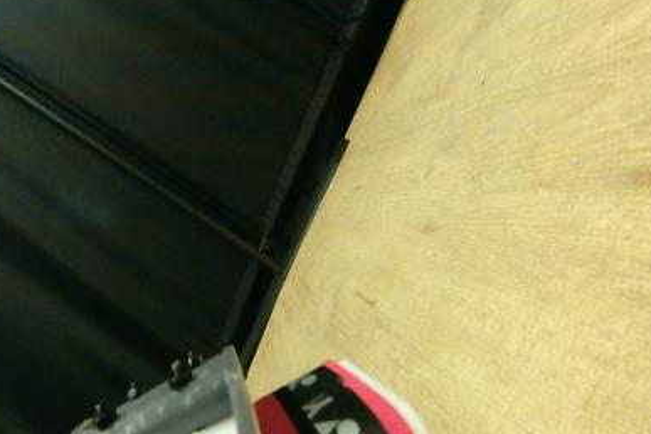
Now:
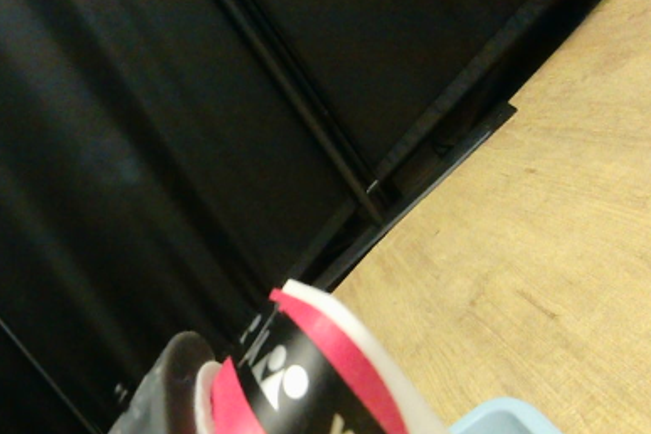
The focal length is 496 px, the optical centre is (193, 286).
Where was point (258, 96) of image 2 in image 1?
[137, 198]
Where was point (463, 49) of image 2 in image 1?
[293, 108]
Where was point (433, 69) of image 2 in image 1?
[275, 132]
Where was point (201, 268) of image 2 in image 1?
[137, 362]
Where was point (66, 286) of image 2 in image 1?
[20, 418]
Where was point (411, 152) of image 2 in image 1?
[285, 203]
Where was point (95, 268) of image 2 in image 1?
[42, 392]
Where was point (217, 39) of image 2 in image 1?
[88, 163]
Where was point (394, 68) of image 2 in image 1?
[242, 140]
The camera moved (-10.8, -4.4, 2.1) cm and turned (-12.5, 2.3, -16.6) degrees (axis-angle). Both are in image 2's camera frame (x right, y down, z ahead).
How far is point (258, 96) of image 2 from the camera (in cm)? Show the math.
Same point in image 1: (137, 198)
Lens distortion: small
Without the rotation = (137, 198) rotated by (12.5, -2.3, 16.6) degrees = (158, 64)
Shift in x = 158 - 258 = -100 px
Pixels from centre = 158 - 193 = -35 px
Depth = (focal length * move right - pixels from centre * move ahead) / shift = (496 * (-10.8) - (-35) * 2.1) / (-100) = (-5356.8 - (-73.5)) / (-100) = -5283.3 / (-100) = 52.8 cm
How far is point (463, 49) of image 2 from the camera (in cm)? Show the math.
Same point in image 1: (293, 108)
Lens distortion: small
Without the rotation = (293, 108) rotated by (12.5, -2.3, 16.6) degrees = (349, 16)
Shift in x = 349 - 463 = -114 px
Pixels from centre = 349 - 193 = 156 px
Depth = (focal length * move right - pixels from centre * move ahead) / shift = (496 * (-10.8) - 156 * 2.1) / (-114) = (-5356.8 - 327.6) / (-114) = -5684.4 / (-114) = 49.9 cm
